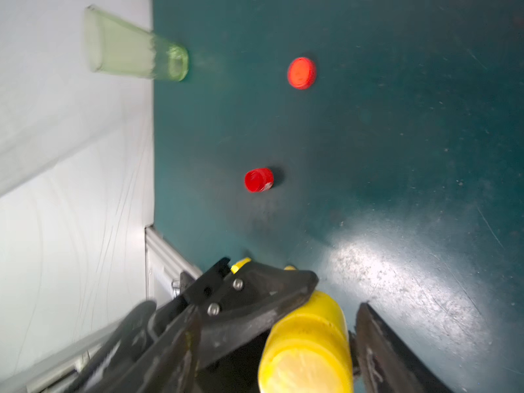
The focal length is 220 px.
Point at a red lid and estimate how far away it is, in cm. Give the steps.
Location: (301, 72)
Endpoints: (288, 73), (315, 73)
Apparent span = 315 - 288 = 27 px
True span ≈ 3.5 cm
Depth = focal length × true span / apparent span = 220 × 3.5 / 27 = 28.5 cm
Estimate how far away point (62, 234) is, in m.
0.507
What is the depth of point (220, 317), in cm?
13.0
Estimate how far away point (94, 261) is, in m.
0.579
